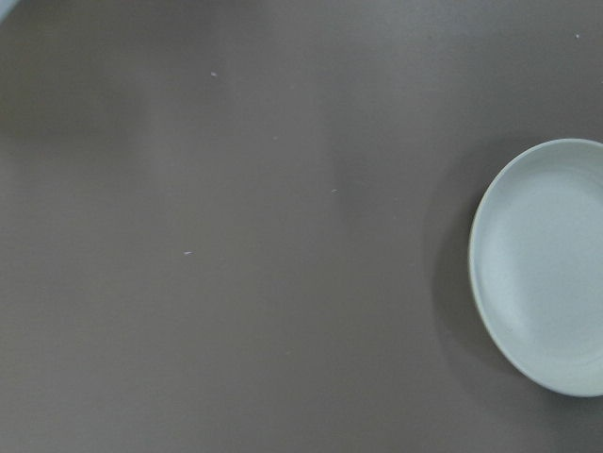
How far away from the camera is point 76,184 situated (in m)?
0.31

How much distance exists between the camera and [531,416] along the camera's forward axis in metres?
0.35

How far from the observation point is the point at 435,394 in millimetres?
335

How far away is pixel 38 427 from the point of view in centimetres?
28.4

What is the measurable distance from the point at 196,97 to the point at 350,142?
122 millimetres

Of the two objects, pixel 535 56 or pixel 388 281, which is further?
pixel 535 56

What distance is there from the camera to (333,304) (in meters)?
0.33

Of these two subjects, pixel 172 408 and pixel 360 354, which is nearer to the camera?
pixel 172 408

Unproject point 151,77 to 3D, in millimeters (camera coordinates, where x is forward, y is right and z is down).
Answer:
(323, -111, -111)

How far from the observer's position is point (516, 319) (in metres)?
0.35

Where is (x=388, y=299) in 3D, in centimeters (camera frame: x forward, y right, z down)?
(33.7, 6.7, 5.4)

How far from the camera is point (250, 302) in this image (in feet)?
1.04

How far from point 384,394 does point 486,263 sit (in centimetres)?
13.0

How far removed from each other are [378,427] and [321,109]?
245mm

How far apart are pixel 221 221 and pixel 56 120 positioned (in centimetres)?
13.5

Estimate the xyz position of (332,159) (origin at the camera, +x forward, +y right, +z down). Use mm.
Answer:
(341, 23, -54)

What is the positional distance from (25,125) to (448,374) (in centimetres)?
35.8

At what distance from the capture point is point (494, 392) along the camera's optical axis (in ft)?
1.13

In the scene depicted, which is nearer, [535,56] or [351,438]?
[351,438]

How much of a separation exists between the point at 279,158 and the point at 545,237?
0.23 metres

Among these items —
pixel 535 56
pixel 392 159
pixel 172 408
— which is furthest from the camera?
pixel 535 56

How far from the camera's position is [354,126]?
13.67 inches

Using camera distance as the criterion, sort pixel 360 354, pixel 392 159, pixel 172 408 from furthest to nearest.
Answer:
1. pixel 392 159
2. pixel 360 354
3. pixel 172 408
